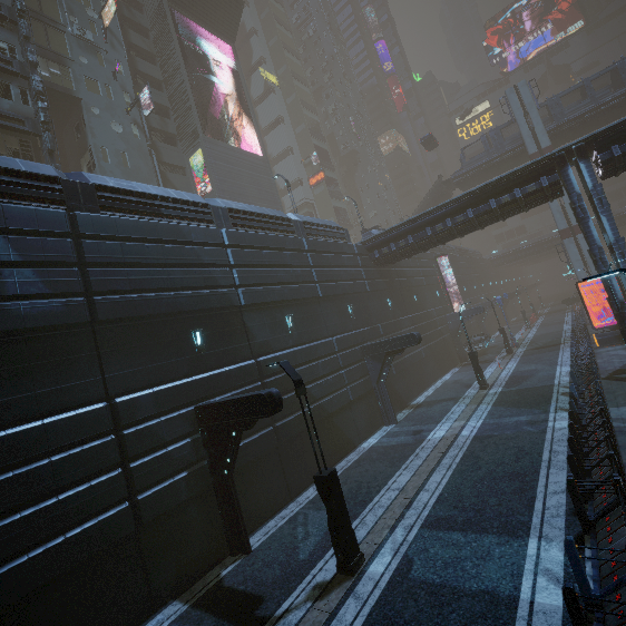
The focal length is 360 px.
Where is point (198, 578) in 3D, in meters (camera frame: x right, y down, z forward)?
(-3.51, 8.10, 11.05)

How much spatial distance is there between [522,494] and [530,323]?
45.4 metres

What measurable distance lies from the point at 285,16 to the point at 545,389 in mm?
81973

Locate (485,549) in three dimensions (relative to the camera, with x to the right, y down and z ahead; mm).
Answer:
(4127, 5678, 8876)

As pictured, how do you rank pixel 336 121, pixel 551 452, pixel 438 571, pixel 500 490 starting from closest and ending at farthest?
pixel 438 571
pixel 500 490
pixel 551 452
pixel 336 121

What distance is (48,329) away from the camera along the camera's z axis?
958cm

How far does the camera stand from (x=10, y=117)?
20.1 meters

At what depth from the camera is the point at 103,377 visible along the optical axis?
34.7 ft

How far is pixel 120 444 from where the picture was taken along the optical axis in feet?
33.8

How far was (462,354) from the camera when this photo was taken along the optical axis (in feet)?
119

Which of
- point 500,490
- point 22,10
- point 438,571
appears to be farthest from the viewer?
point 22,10

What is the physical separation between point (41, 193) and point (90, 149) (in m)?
19.5

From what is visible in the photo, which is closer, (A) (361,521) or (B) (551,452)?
(A) (361,521)

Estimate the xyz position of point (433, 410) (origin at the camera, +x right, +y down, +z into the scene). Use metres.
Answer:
(7.31, 5.88, 22.05)

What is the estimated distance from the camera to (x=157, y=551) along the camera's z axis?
10387 millimetres

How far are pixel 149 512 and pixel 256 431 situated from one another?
15.5ft

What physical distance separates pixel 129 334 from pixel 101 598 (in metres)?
6.96

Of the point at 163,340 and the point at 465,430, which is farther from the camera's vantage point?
the point at 465,430

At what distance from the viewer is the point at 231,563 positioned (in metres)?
11.4

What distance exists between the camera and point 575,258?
126 feet

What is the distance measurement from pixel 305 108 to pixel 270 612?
71.2m

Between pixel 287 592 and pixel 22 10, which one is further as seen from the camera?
pixel 22 10

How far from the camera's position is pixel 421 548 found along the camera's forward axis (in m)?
9.57
